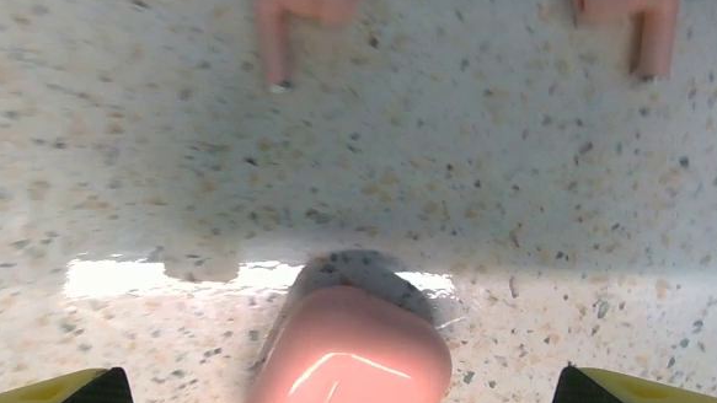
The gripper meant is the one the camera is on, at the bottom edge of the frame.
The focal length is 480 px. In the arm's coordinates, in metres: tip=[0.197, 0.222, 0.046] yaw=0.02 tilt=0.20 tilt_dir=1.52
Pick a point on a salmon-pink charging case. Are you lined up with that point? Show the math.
Salmon-pink charging case: pixel (352, 381)
Going straight down, the gripper lands at: (339, 339)
Error right in the picture: about 0.003 m
Error up in the picture: about -0.011 m
Picture right, in the arm's axes = (cos(yaw), sin(yaw)) = (cos(0.02), sin(0.02)) = (1.000, 0.020)
Picture up, in the arm's axes = (-sin(yaw), cos(yaw)) = (-0.020, 1.000)
Move = error right * picture right + error up * picture up = 0.003 * (1.000, 0.020) + (-0.011) * (-0.020, 1.000) = (0.003, -0.011) m
New position = tip + move = (0.197, 0.222) + (0.003, -0.011) = (0.200, 0.211) m
Distance to move = sqrt(0.003^2 + (-0.011)^2) = 0.011 m
Lined up (within 0.02 m)? 0.011 < 0.02, so yes
